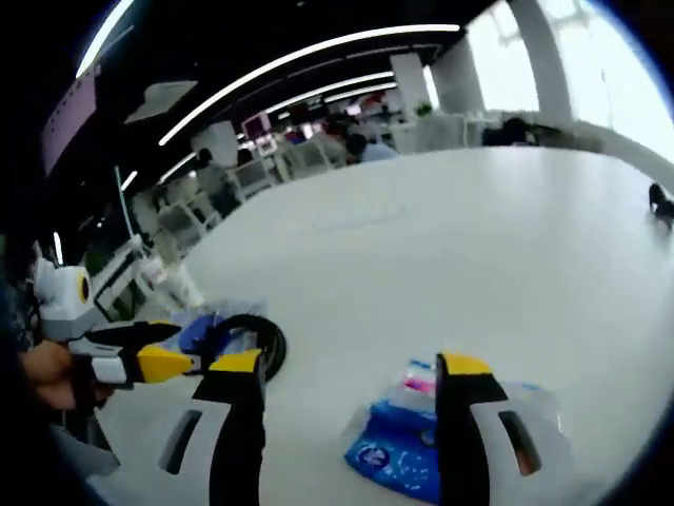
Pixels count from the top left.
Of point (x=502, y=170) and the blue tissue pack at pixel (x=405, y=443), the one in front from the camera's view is the blue tissue pack at pixel (x=405, y=443).
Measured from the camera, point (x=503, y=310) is 7.4 inches away.
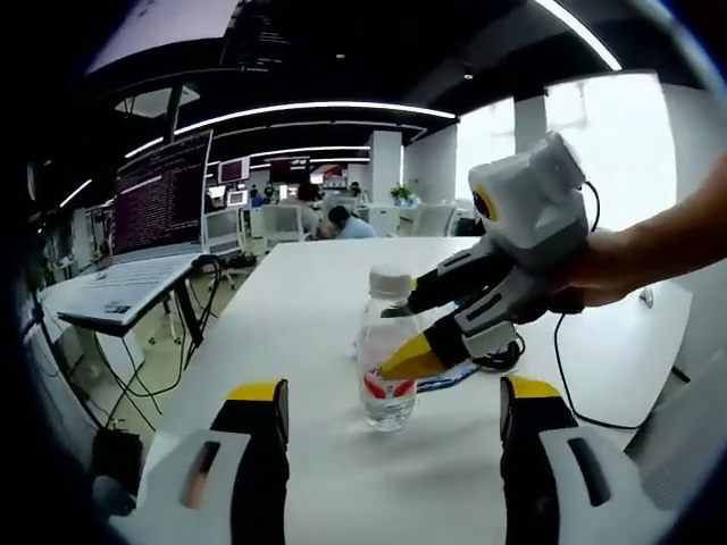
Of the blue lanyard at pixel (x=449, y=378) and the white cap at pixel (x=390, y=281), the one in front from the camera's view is the white cap.
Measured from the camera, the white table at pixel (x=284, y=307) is 19.3 inches away.
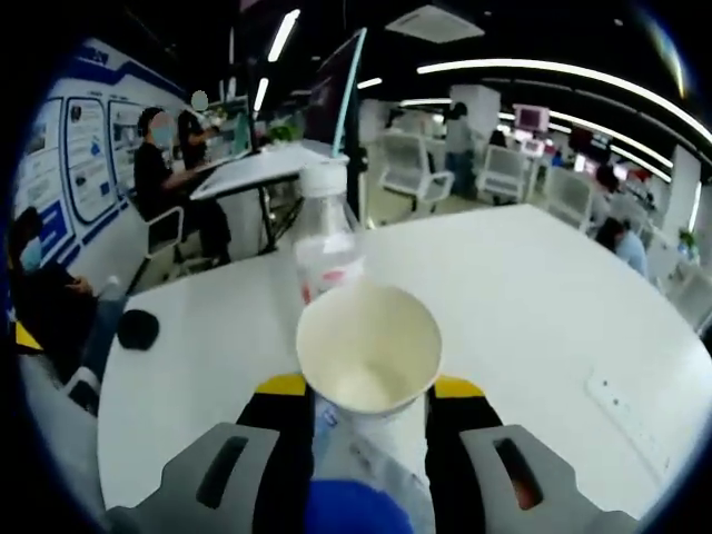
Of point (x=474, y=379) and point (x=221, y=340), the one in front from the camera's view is point (x=474, y=379).
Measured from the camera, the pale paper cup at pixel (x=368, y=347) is 5.3 inches away.
